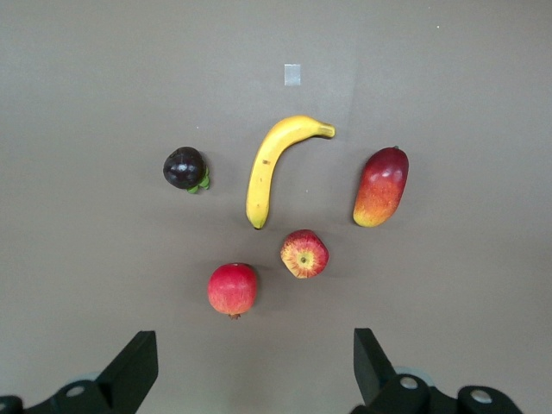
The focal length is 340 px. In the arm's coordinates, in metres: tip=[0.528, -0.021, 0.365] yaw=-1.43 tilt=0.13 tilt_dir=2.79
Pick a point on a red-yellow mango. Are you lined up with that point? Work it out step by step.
Red-yellow mango: at (379, 185)
Going straight down, the gripper lands at: (286, 202)
Error right in the image ≈ 0.130 m
Error up in the image ≈ 0.031 m
Image right, in the arm's axes = (cos(yaw), sin(yaw)) = (cos(-1.43), sin(-1.43)) = (0.140, -0.990)
Image up, in the arm's axes = (-sin(yaw), cos(yaw)) = (0.990, 0.140)
Move = error right × image right + error up × image up = 0.130 × (0.140, -0.990) + 0.031 × (0.990, 0.140) = (0.049, -0.124) m
Goal = tip + move = (0.528, -0.021) + (0.049, -0.124) = (0.577, -0.145) m
Length of the move = √(0.049² + (-0.124)²) = 0.133 m
Lined up (within 0.02 m)? 0.133 ≥ 0.02, so no
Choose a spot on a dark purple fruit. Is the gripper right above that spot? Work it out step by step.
Dark purple fruit: at (185, 168)
Going straight down, the gripper lands at: (286, 202)
Error right in the image ≈ -0.140 m
Error up in the image ≈ 0.059 m
Image right, in the arm's axes = (cos(yaw), sin(yaw)) = (cos(-1.43), sin(-1.43)) = (0.140, -0.990)
Image up, in the arm's axes = (-sin(yaw), cos(yaw)) = (0.990, 0.140)
Move = error right × image right + error up × image up = -0.140 × (0.140, -0.990) + 0.059 × (0.990, 0.140) = (0.039, 0.147) m
Goal = tip + move = (0.528, -0.021) + (0.039, 0.147) = (0.567, 0.126) m
Length of the move = √(0.039² + 0.147²) = 0.152 m
Lined up (within 0.02 m)? 0.152 ≥ 0.02, so no
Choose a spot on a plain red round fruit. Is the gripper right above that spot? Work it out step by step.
Plain red round fruit: at (233, 289)
Going straight down, the gripper lands at: (286, 202)
Error right in the image ≈ -0.078 m
Error up in the image ≈ -0.118 m
Image right, in the arm's axes = (cos(yaw), sin(yaw)) = (cos(-1.43), sin(-1.43)) = (0.140, -0.990)
Image up, in the arm's axes = (-sin(yaw), cos(yaw)) = (0.990, 0.140)
Move = error right × image right + error up × image up = -0.078 × (0.140, -0.990) + (-0.118) × (0.990, 0.140) = (-0.128, 0.061) m
Goal = tip + move = (0.528, -0.021) + (-0.128, 0.061) = (0.400, 0.040) m
Length of the move = √((-0.128)² + 0.061²) = 0.142 m
Lined up (within 0.02 m)? 0.142 ≥ 0.02, so no
